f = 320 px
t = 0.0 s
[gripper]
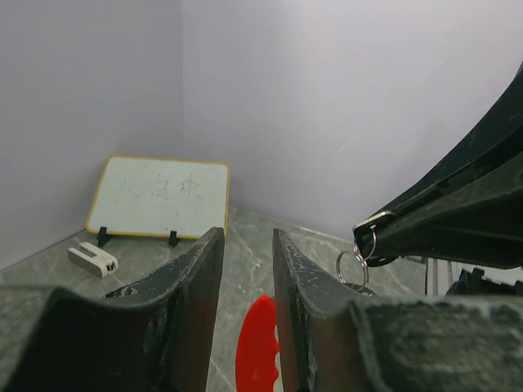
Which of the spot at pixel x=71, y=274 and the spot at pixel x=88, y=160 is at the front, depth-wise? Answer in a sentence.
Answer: The spot at pixel x=71, y=274 is nearer.
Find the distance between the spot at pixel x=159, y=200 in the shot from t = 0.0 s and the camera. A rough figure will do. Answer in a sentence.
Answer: It's 73 cm away.
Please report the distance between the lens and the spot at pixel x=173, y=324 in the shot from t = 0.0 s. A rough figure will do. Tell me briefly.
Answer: Looks like 7 cm.
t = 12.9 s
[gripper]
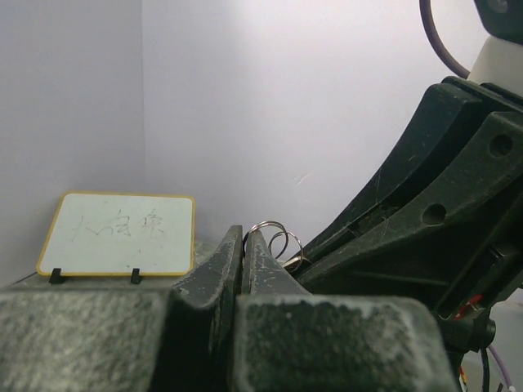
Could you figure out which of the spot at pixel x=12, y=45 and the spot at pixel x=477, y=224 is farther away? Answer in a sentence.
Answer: The spot at pixel x=12, y=45 lies farther out.
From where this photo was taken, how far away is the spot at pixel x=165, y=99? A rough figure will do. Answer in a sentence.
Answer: The depth is 85 cm.
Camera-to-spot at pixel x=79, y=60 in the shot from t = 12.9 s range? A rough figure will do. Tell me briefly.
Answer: Approximately 68 cm.
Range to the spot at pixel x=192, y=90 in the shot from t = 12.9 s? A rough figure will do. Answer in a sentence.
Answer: Its depth is about 82 cm.
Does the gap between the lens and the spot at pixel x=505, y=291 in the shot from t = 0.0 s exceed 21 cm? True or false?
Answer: True.
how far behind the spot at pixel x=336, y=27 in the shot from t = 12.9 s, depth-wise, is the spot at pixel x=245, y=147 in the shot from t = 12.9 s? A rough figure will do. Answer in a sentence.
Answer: The spot at pixel x=245, y=147 in the shot from t = 12.9 s is 14 cm farther back.
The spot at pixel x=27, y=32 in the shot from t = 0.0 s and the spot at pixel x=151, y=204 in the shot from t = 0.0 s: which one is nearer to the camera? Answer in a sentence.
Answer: The spot at pixel x=27, y=32 in the shot from t = 0.0 s is nearer.
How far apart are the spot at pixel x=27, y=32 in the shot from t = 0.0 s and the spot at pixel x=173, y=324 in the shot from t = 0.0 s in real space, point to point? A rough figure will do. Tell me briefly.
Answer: 68 cm
